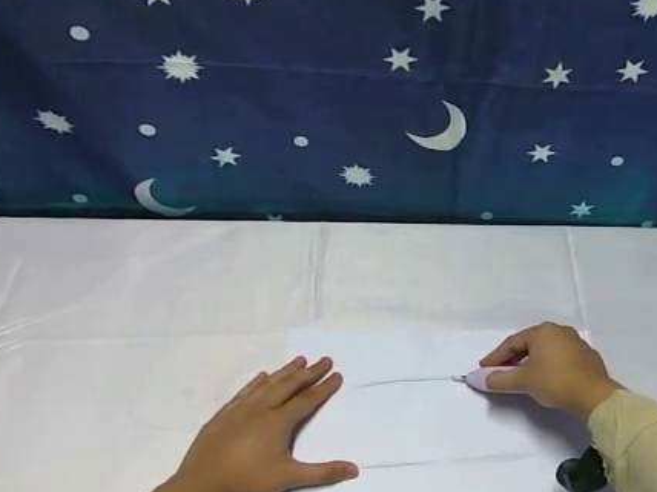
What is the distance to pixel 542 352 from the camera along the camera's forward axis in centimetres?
57.4

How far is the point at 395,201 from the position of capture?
81.2cm

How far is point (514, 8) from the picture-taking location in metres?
0.620

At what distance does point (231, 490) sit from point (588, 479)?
0.889 ft

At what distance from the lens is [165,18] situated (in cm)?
66.2

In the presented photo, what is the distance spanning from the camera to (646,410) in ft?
1.515

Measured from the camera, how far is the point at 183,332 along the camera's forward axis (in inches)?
29.25

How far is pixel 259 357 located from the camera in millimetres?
709

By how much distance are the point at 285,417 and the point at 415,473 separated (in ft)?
0.410

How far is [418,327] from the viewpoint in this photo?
0.719 metres

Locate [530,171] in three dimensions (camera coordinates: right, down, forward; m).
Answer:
(0.219, -0.092, 0.767)

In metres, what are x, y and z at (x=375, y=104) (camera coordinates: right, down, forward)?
(0.047, -0.154, 0.719)

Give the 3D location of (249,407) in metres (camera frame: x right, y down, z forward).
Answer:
(-0.064, 0.153, 0.643)

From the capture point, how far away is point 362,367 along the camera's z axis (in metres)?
0.690
